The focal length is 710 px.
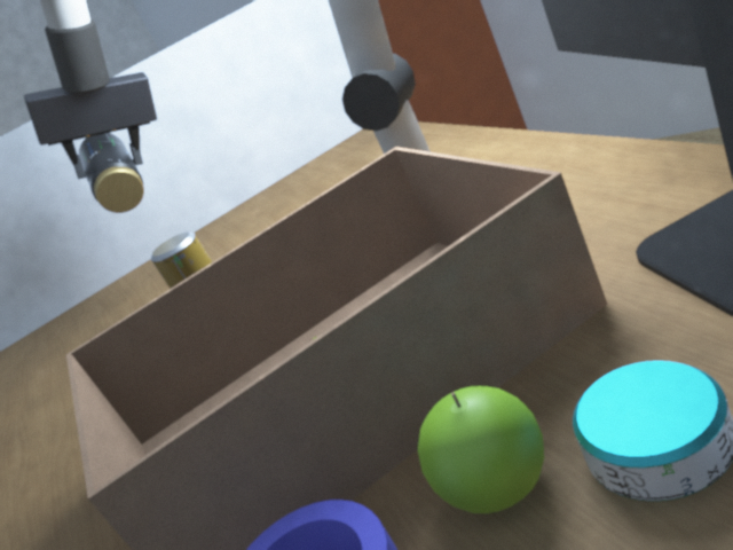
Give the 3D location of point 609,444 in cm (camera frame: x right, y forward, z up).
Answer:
(13.5, 39.4, -9.4)

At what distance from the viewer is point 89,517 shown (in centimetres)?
62.9

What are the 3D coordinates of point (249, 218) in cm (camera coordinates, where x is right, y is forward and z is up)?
(-19.7, 118.6, 9.5)

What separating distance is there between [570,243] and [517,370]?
10.4 centimetres

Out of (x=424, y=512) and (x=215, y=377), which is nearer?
(x=424, y=512)

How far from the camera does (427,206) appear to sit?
0.748 meters

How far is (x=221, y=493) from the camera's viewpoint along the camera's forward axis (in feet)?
1.492

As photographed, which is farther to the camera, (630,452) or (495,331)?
(495,331)

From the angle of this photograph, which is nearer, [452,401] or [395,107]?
[452,401]

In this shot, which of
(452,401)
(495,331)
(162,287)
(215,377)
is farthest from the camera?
(162,287)

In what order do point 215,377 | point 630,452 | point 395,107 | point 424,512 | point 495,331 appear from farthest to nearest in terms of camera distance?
1. point 395,107
2. point 215,377
3. point 495,331
4. point 424,512
5. point 630,452

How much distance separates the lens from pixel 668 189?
0.668 metres

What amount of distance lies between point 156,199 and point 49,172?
17.2 centimetres

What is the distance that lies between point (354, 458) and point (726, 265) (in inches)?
12.05

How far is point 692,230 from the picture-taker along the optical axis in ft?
1.890

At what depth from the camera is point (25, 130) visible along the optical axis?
43.80 inches

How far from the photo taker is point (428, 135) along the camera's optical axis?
1.134 metres

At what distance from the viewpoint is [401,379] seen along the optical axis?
0.494 m

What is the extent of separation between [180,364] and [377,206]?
0.255m

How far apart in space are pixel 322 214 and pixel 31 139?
64.8 cm

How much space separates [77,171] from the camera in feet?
3.130

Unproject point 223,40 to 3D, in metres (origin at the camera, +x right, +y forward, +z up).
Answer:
(-0.244, 1.210, 0.400)

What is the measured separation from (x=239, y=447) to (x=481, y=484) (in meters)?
0.156
